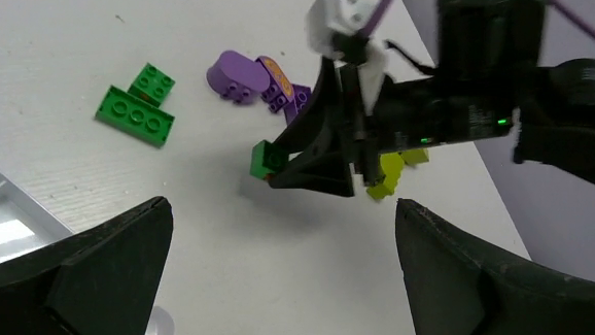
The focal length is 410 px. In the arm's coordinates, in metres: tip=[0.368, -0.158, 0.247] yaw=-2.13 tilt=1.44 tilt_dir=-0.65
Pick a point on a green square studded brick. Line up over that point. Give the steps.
Green square studded brick: at (268, 158)
Going straight down, the gripper lands at: (113, 303)
Gap right in the picture ≈ 0.094 m
Gap up in the picture ≈ 0.134 m
Picture right, in the arm's axes = (cos(yaw), sin(yaw)) = (cos(-2.13), sin(-2.13)) = (-0.531, -0.848)
Picture up, in the arm's axes = (-sin(yaw), cos(yaw)) = (0.848, -0.531)
Move = gap right × picture right + gap up × picture up = 0.094 × (-0.531, -0.848) + 0.134 × (0.848, -0.531) = (0.064, -0.151) m
Goal = tip + move = (0.368, -0.158) + (0.064, -0.151) = (0.432, -0.309) m
Distance to move = √(0.064² + (-0.151)²) = 0.164 m
Already lined up (within 0.02 m)? 0.164 ≥ 0.02, so no
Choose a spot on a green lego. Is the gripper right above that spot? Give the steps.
Green lego: at (121, 110)
Going straight down, the gripper lands at: (113, 303)
Gap right in the picture ≈ -0.033 m
Gap up in the picture ≈ 0.162 m
Picture right, in the arm's axes = (cos(yaw), sin(yaw)) = (cos(-2.13), sin(-2.13)) = (-0.531, -0.848)
Picture up, in the arm's axes = (-sin(yaw), cos(yaw)) = (0.848, -0.531)
Move = gap right × picture right + gap up × picture up = -0.033 × (-0.531, -0.848) + 0.162 × (0.848, -0.531) = (0.155, -0.058) m
Goal = tip + move = (0.368, -0.158) + (0.155, -0.058) = (0.523, -0.216) m
Distance to move = √(0.155² + (-0.058)²) = 0.165 m
Lined up (within 0.02 m)? 0.165 ≥ 0.02, so no
